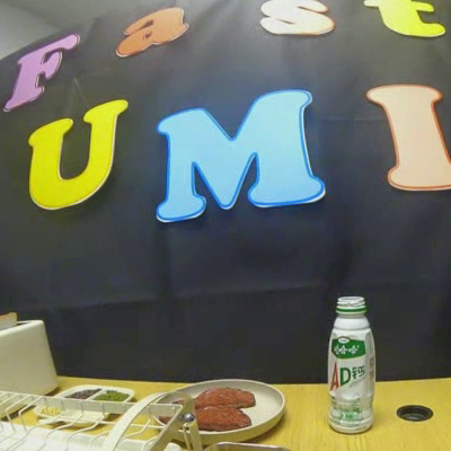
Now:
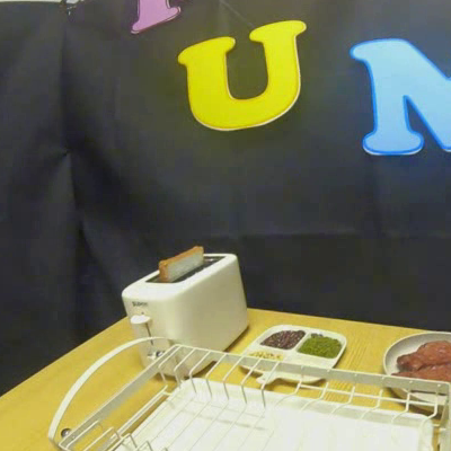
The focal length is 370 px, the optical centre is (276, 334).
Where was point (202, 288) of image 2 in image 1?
[3, 342]
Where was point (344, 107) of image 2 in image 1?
[146, 179]
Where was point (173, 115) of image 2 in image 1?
[16, 195]
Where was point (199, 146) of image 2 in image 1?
[32, 223]
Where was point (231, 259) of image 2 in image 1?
[37, 324]
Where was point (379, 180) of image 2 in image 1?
[170, 245]
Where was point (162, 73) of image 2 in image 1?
[16, 153]
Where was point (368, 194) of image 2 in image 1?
[161, 259]
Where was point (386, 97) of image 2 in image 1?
[178, 166]
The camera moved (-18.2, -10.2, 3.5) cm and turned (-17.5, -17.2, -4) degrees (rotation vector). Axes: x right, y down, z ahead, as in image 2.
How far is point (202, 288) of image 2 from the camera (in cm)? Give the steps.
In image 1: (3, 342)
Lens distortion: too large to triangulate
Estimated depth ~ 57.9 cm
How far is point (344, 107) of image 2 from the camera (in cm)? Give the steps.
In image 1: (146, 179)
Lens distortion: too large to triangulate
Estimated depth ~ 55.6 cm
